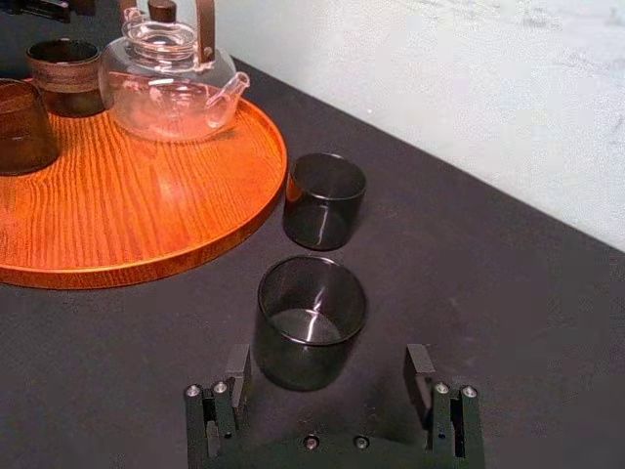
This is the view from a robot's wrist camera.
Prompt: what is distance of pixel x=472, y=226 to the camera
(in m)
Response: 0.39

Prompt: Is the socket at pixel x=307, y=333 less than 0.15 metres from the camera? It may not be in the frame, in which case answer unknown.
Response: unknown

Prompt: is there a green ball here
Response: No

